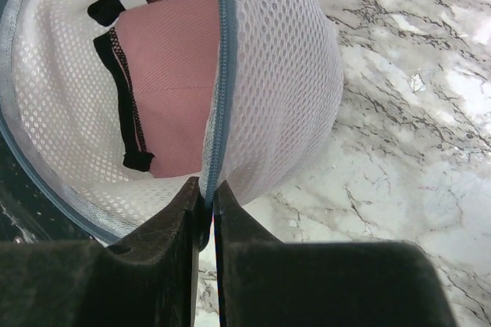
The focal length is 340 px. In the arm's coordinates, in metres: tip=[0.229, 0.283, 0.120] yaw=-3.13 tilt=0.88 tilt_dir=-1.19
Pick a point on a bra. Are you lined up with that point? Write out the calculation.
Bra: pixel (173, 70)
Spot straight below the gripper: (269, 156)
Error right in the image ≈ -0.043 m
Error up in the image ≈ 0.058 m
Image right, in the arm's axes = (cos(yaw), sin(yaw)) = (cos(-3.13), sin(-3.13)) = (-1.000, -0.012)
Image up, in the arm's axes = (-sin(yaw), cos(yaw)) = (0.012, -1.000)
Move = error right × image right + error up × image up = -0.043 × (-1.000, -0.012) + 0.058 × (0.012, -1.000) = (0.044, -0.057) m
New position = tip + move = (0.229, 0.283) + (0.044, -0.057) = (0.273, 0.226) m
Length of the move = √(0.044² + (-0.057)²) = 0.072 m
Lined up (within 0.02 m)? 0.072 ≥ 0.02, so no
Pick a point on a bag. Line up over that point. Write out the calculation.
Bag: pixel (279, 84)
Spot straight below the gripper: (269, 156)
Error right in the image ≈ 0.030 m
Error up in the image ≈ 0.043 m
Image right, in the arm's axes = (cos(yaw), sin(yaw)) = (cos(-3.13), sin(-3.13)) = (-1.000, -0.012)
Image up, in the arm's axes = (-sin(yaw), cos(yaw)) = (0.012, -1.000)
Move = error right × image right + error up × image up = 0.030 × (-1.000, -0.012) + 0.043 × (0.012, -1.000) = (-0.029, -0.043) m
New position = tip + move = (0.229, 0.283) + (-0.029, -0.043) = (0.200, 0.240) m
Length of the move = √((-0.029)² + (-0.043)²) = 0.052 m
Lined up before moving (within 0.02 m)? 0.052 ≥ 0.02, so no
